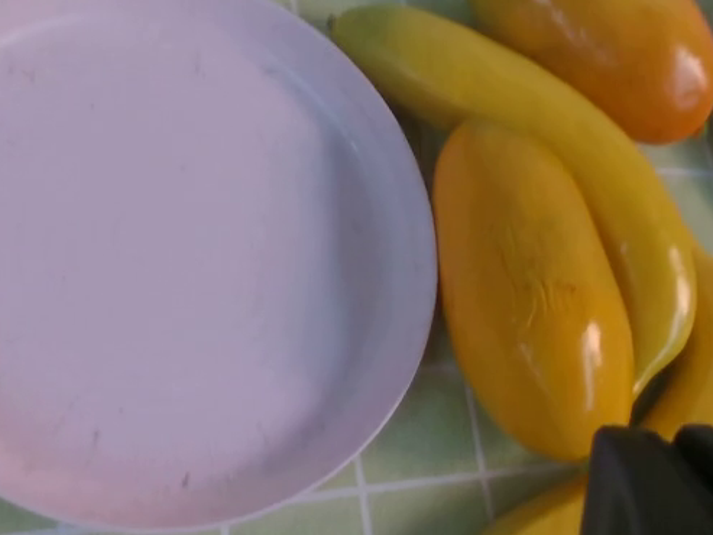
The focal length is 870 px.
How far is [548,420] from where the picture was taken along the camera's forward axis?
27.3 cm

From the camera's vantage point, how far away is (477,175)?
29.9cm

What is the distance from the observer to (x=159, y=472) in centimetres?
26.3

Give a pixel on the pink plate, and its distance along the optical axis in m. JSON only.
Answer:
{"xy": [148, 237], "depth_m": 0.288}

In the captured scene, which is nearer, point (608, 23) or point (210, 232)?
point (210, 232)

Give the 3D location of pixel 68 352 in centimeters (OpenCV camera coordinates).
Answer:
(-8.8, 2.6, 26.6)

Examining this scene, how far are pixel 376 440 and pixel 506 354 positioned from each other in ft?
0.184

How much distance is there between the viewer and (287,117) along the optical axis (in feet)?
1.057

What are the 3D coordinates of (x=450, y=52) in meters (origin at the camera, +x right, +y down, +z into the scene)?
(0.034, -0.077, 0.322)

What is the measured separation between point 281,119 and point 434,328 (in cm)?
9.5

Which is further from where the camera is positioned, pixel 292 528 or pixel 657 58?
pixel 657 58

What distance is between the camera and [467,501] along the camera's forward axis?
30.4 cm

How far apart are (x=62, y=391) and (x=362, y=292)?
0.107m

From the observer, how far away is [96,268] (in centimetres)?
27.8

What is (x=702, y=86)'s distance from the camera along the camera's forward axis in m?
0.343

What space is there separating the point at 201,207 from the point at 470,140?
95 millimetres

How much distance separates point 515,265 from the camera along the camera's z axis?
0.920ft
